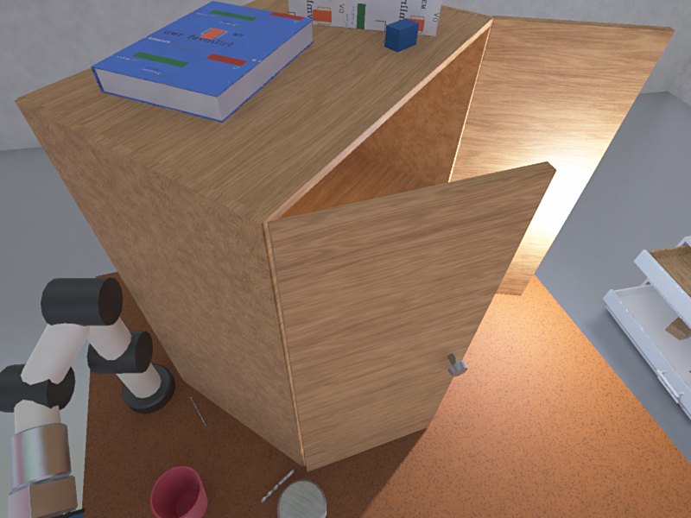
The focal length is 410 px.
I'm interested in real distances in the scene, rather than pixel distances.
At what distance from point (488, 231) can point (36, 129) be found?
0.47 meters

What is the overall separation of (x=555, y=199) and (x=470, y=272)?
50.3 cm

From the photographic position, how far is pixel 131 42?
2.40m

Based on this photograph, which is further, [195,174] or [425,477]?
[425,477]

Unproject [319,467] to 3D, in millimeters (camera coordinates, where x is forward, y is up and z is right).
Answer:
(782, -393, -50)

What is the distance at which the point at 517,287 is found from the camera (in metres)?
1.04

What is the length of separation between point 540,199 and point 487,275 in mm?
107

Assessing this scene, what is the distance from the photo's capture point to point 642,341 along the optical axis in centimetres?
172.6

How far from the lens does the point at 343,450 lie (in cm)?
75.5

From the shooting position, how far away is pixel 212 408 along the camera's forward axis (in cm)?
85.5

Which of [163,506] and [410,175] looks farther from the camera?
[410,175]

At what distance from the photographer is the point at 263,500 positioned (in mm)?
744

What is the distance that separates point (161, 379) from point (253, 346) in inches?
18.61

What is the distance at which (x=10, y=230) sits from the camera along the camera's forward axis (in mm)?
2228

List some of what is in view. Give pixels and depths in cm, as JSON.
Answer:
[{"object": "cup", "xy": [179, 495], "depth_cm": 73.8}, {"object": "book", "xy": [206, 60], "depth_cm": 42.7}, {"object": "block", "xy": [401, 34], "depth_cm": 50.2}]

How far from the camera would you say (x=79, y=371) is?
5.617ft

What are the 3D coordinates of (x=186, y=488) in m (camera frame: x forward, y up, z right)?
(0.742, -0.410, -0.285)

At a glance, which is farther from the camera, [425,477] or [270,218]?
[425,477]
